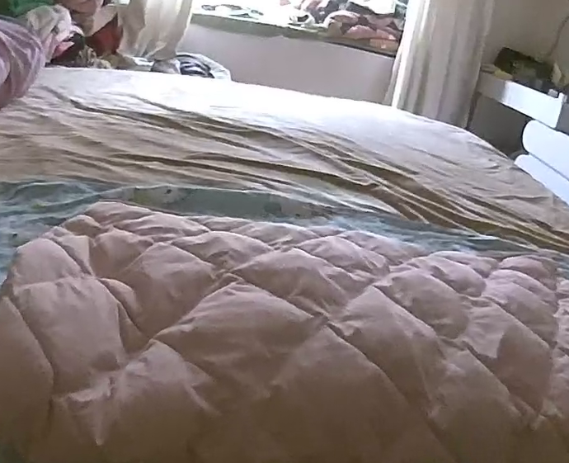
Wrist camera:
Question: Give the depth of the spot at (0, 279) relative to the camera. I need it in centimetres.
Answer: About 46.8cm from the camera.

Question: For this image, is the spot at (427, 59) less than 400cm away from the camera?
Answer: yes

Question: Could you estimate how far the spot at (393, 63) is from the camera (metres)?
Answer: Around 2.890m.

